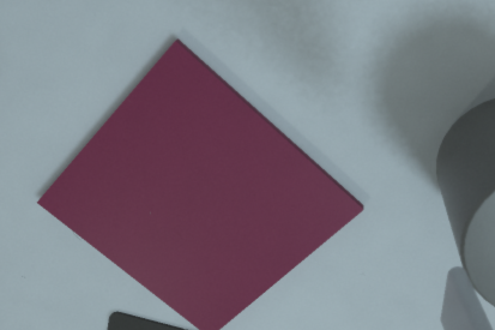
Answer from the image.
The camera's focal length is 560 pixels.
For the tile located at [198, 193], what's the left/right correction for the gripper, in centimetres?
left 1.0 centimetres
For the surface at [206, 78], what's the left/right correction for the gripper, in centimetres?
left 0.6 centimetres
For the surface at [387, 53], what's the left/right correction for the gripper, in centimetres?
right 3.8 centimetres
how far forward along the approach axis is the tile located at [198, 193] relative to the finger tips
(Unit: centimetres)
about 5.4 centimetres
